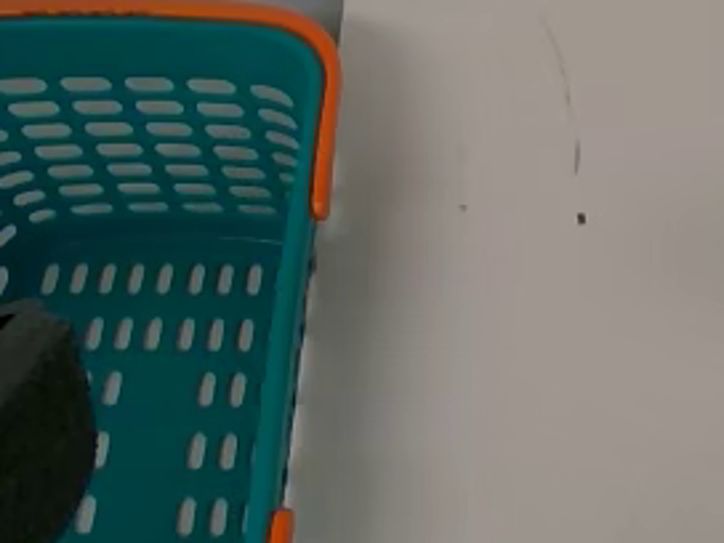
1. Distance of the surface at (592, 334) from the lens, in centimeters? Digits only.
47.1
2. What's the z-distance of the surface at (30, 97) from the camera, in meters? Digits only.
0.593
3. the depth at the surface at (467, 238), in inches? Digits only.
19.8
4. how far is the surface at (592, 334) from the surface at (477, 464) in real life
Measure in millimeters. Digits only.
80
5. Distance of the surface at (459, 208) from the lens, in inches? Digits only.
20.1
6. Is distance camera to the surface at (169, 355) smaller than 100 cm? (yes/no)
yes
